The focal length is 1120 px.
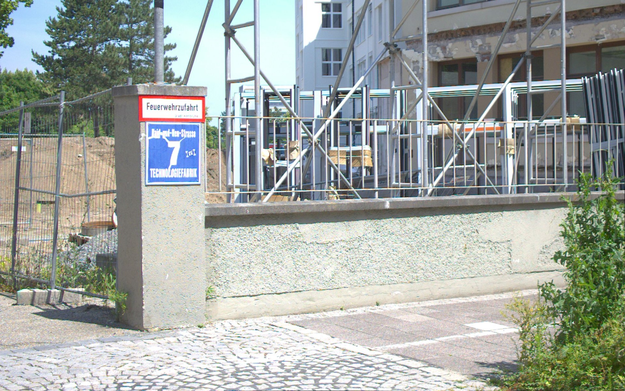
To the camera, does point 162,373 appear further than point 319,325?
No

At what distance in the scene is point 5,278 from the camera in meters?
13.2

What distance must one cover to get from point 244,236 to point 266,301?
1.98 feet

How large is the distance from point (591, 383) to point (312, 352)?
7.73ft

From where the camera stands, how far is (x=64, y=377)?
7.46 metres

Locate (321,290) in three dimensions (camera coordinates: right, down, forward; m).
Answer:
(0.10, 0.87, 9.88)

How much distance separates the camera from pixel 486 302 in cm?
1067

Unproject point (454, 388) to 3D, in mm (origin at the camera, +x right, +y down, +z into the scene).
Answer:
(943, 1273, 7280)

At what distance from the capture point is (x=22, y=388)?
7137 mm

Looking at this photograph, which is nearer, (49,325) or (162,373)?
(162,373)

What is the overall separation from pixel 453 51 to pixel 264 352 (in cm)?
2948

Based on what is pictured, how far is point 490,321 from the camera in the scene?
9711mm

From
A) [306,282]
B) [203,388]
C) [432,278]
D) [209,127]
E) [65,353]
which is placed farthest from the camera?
[432,278]

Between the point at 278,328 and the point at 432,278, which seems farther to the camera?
the point at 432,278

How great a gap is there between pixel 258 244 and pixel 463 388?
278cm

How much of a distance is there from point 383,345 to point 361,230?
1.59m

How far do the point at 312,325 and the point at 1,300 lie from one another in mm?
3606

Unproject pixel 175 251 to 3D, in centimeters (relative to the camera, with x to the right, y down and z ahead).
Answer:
(-108, 48, 898)

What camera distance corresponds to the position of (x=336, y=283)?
1000 centimetres

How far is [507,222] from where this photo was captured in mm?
11092

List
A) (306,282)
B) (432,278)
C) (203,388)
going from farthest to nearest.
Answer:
(432,278) > (306,282) > (203,388)

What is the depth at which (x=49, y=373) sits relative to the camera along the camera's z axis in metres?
7.52

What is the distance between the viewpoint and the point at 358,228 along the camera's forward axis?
10.1m
